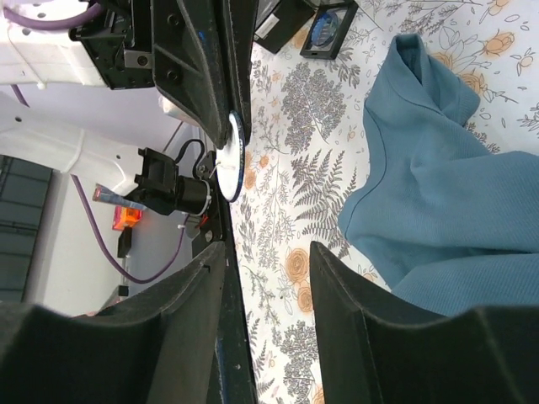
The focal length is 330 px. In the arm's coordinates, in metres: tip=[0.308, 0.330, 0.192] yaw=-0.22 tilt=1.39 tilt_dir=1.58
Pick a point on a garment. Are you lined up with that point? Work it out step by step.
Garment: at (442, 218)
Where the gripper would land if lowered vertically: (407, 280)
Error right in the picture ~ 0.028 m
Error up in the picture ~ 0.037 m
Picture right, in the arm's axes = (cos(yaw), sin(yaw)) = (cos(-0.22), sin(-0.22)) = (0.976, -0.218)
Picture up, in the arm's axes = (-sin(yaw), cos(yaw)) = (0.218, 0.976)
Move = error right * picture right + error up * picture up = 0.028 * (0.976, -0.218) + 0.037 * (0.218, 0.976) = (0.035, 0.030) m
Goal = tip + move = (0.308, 0.330) + (0.035, 0.030) = (0.343, 0.360) m
Distance to move = sqrt(0.035**2 + 0.030**2) = 0.046 m
Lined up (within 0.02 m)? 0.046 >= 0.02, so no
